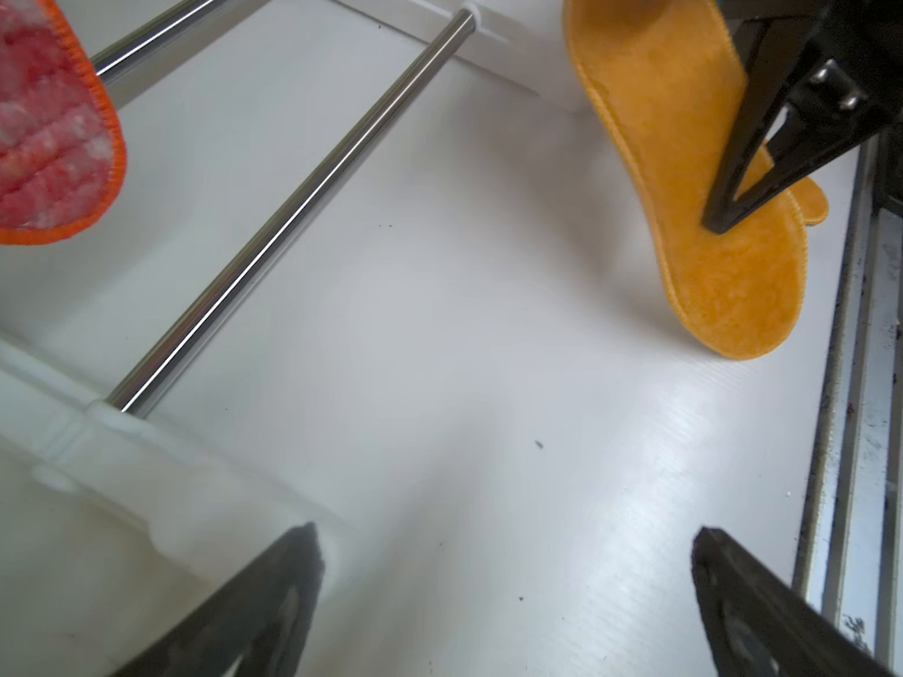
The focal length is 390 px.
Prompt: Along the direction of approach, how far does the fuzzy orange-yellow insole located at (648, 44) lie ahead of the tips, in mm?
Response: 146 millimetres along the approach axis.

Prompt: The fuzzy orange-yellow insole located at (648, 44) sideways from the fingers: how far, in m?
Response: Roughly 0.064 metres right for the fuzzy orange-yellow insole located at (648, 44).

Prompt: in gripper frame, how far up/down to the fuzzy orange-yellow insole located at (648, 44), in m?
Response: In the gripper's own frame, the vertical correction needed to align with the fuzzy orange-yellow insole located at (648, 44) is 0.117 metres up.

